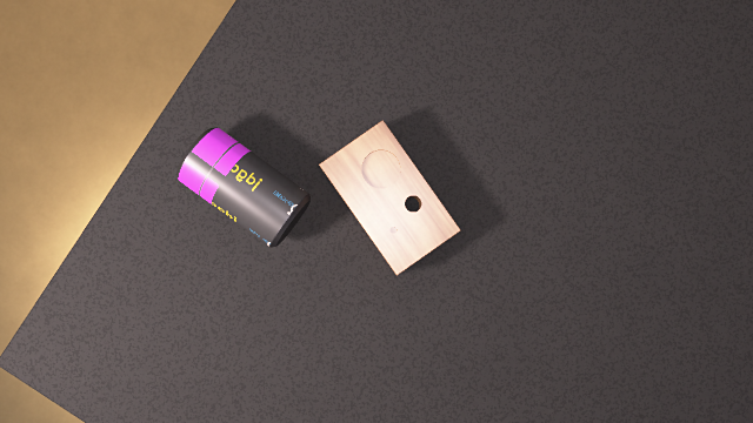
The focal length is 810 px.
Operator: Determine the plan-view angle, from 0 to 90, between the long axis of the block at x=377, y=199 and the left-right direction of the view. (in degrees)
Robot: 55
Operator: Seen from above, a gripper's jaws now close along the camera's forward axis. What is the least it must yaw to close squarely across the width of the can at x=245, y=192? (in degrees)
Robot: 36
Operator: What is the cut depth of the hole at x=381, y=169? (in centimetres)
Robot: 0.4
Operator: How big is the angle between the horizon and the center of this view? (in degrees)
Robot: 88
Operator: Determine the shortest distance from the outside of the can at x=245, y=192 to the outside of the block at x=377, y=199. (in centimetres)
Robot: 2.4
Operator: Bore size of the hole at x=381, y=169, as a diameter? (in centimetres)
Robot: 3.9
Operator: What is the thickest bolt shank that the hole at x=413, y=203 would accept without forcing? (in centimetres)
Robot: 1.7
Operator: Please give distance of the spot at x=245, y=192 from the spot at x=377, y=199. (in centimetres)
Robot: 12.9
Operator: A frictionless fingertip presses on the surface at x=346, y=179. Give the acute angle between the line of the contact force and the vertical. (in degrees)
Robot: 0
